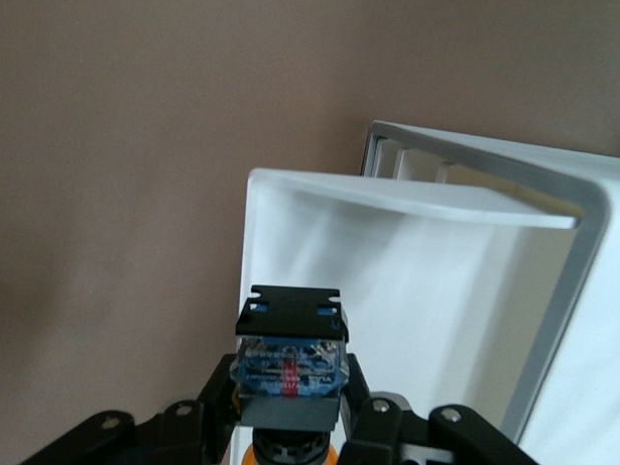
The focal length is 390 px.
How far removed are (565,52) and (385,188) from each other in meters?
0.389

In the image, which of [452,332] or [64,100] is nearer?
[452,332]

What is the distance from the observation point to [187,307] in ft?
1.494

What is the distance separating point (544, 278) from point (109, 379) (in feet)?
1.569

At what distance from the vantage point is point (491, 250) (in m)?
0.218

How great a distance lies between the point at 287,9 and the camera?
0.354 metres

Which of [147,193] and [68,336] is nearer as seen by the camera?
[147,193]

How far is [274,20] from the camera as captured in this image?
14.02 inches

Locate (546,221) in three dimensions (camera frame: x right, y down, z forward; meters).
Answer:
(0.095, -0.004, 0.155)

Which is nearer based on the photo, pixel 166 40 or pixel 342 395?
pixel 342 395

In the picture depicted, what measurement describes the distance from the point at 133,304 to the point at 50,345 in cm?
10.5

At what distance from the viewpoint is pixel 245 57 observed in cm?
36.4

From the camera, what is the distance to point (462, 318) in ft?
0.779

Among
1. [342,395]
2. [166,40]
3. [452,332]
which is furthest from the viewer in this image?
[166,40]

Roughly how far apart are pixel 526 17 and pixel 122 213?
1.510 feet

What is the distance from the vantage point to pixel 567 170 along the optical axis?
0.167 metres

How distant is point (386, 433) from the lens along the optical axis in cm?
10.2

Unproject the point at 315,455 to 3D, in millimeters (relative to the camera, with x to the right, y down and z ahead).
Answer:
(2, 76, 132)

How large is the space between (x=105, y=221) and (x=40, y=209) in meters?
0.059

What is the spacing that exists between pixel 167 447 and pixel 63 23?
37.4 cm

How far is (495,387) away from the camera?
0.230 m

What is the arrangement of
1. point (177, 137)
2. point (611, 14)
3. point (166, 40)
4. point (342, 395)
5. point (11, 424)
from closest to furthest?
point (342, 395) → point (166, 40) → point (177, 137) → point (611, 14) → point (11, 424)

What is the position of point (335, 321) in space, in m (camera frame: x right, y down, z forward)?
(0.009, 0.030, 0.134)
